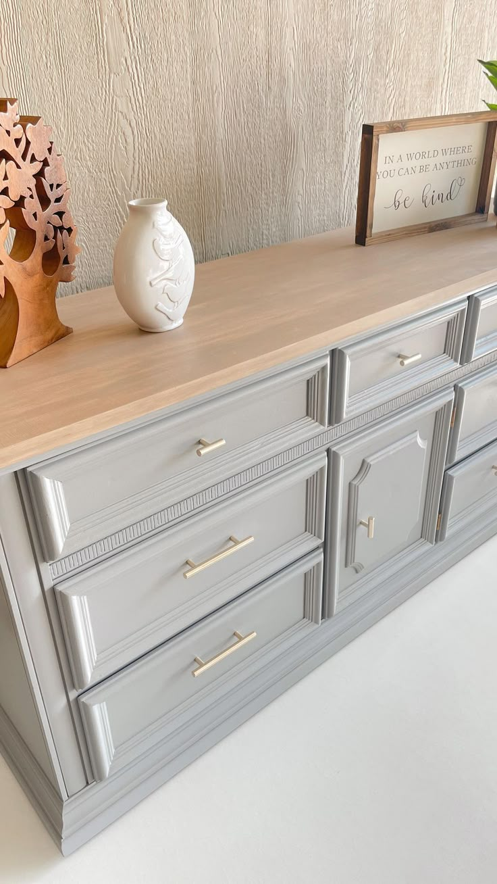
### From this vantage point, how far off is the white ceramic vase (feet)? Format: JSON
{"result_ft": 4.8}

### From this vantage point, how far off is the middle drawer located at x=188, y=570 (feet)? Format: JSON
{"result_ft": 5.1}

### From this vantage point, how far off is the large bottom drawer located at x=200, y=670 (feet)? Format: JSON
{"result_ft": 5.4}

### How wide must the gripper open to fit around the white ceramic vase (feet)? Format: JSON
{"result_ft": 0.4}

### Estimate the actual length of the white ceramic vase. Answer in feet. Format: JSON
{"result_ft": 0.7}

